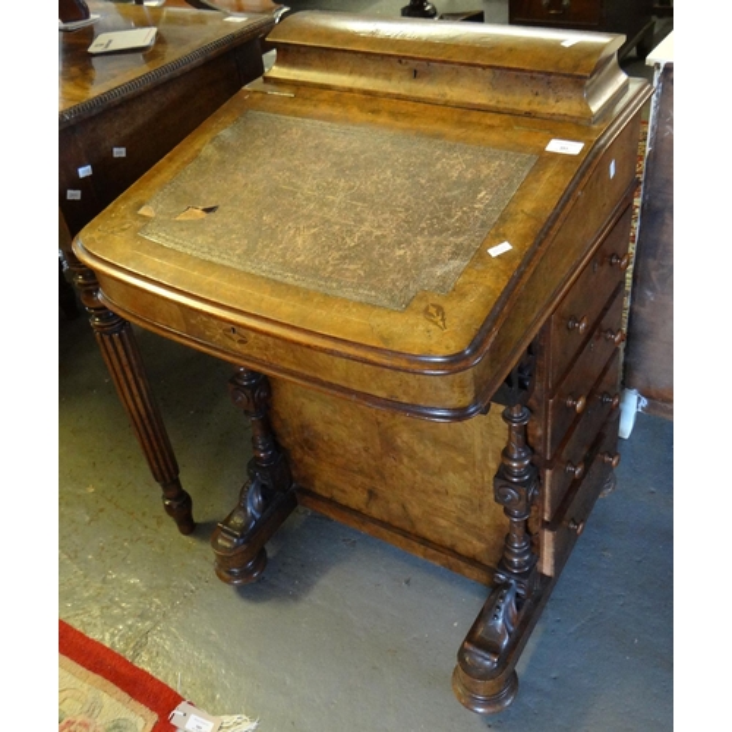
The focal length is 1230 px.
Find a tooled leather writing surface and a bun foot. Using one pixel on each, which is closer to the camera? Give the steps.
Tooled leather writing surface: pixel (337, 205), depth: about 139.1 cm
Bun foot: pixel (485, 691), depth: about 157.9 cm
Depths: 139.1 < 157.9
Closer: tooled leather writing surface
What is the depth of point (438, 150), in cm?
142.9
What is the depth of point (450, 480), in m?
1.651
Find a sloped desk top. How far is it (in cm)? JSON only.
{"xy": [445, 185], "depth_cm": 138.1}
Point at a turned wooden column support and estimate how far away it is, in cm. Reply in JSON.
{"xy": [511, 586], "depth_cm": 162.7}
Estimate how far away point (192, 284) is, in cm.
132.4
